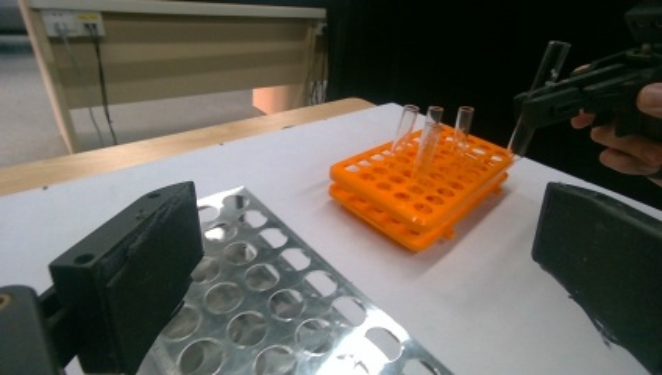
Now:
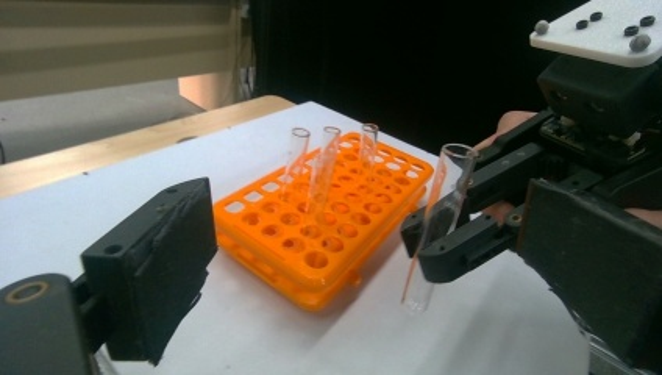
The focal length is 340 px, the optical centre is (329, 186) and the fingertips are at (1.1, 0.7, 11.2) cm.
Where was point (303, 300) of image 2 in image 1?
[409, 241]
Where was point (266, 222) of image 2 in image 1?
[378, 180]
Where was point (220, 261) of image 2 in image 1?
[334, 213]
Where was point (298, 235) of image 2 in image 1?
[405, 191]
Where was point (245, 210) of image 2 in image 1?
[361, 171]
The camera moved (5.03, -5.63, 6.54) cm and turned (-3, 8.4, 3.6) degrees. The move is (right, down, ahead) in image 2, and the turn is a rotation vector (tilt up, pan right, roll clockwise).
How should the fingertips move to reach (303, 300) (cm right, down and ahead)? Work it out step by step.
In image 1: (409, 241)
Lens distortion: small
Corrected for the turn = (409, 241) rotated by (3, -8.4, -3.6) degrees = (360, 218)
Shift in y = 218 - 300 = -82 px
Pixels from centre = 218 - 186 = 32 px
Depth = (focal length × move down - pixels from centre × move ahead) / shift = (340 × (-5.63) - 32 × 6.54) / (-82) = (-1914.2 - 209.28) / (-82) = -2123.48 / (-82) = 25.9 cm
Right of the camera = (x - centre x) × depth / focal length = (303 - 329) × 25.9 / 340 = -2.0 cm
Down from the camera = (y - centre y) × depth / focal length = (300 - 186) × 25.9 / 340 = 8.7 cm
Offset = (right, down, depth) - fingertips = (-2.0, 8.7, 25.9) - (1.1, 0.7, 11.2) = (-3.1, 8.0, 14.7) cm
Between the fingers? no
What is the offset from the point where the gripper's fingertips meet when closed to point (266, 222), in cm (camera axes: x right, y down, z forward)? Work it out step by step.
In image 1: (378, 180)
Lens distortion: small
Corrected for the turn = (378, 180) rotated by (3, -8.4, -3.6) degrees = (327, 161)
Shift in x = 327 - 266 = 61 px
Pixels from centre = 327 - 329 = -2 px
Depth = (focal length × move right - pixels from centre × move ahead) / shift = (340 × 5.03 - (-2) × 6.54) / 61 = (1710.2 - (-13.08)) / 61 = 1723.28 / 61 = 28.3 cm
Right of the camera = (x - centre x) × depth / focal length = (266 - 329) × 28.3 / 340 = -5.2 cm
Down from the camera = (y - centre y) × depth / focal length = (222 - 186) × 28.3 / 340 = 3.0 cm
Offset = (right, down, depth) - fingertips = (-5.2, 3.0, 28.3) - (1.1, 0.7, 11.2) = (-6.3, 2.3, 17.1) cm
Between the fingers? no
